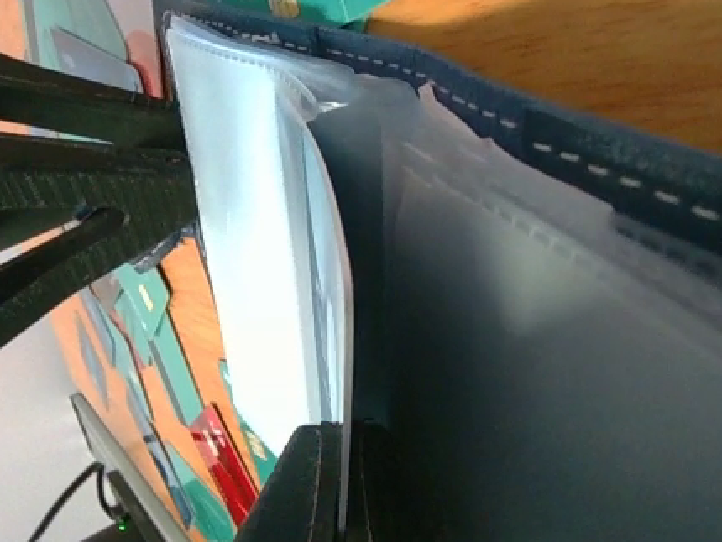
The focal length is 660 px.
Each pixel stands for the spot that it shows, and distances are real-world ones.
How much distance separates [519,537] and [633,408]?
3.3 centimetres

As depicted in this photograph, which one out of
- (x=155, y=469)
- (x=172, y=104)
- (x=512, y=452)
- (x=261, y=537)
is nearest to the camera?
(x=261, y=537)

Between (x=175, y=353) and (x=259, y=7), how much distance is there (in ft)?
0.554

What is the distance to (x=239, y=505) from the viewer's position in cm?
24.6

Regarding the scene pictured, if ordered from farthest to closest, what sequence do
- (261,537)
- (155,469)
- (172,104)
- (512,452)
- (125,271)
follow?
(155,469), (125,271), (172,104), (512,452), (261,537)

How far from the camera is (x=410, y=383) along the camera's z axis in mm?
98

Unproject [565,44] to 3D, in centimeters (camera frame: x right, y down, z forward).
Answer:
(1.9, -2.2, 6.2)

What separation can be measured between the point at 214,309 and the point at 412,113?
0.125 m

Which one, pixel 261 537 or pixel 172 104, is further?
pixel 172 104

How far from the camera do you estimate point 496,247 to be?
2.90 inches

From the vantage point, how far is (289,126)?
3.78 inches

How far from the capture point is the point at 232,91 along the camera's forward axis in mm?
107

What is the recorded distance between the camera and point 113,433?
0.554 metres

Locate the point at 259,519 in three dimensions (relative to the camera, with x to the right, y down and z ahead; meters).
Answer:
(-0.010, 0.025, 0.067)

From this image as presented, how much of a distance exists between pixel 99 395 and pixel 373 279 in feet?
1.644

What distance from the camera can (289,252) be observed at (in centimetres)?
11.2

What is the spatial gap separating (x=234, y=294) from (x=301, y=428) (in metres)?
0.057

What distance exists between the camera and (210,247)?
0.142 m

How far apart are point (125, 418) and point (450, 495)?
0.396m

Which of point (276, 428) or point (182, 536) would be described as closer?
point (276, 428)

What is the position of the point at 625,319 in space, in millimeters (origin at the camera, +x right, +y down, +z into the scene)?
(25, 4, 63)

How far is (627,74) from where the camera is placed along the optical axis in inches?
2.29
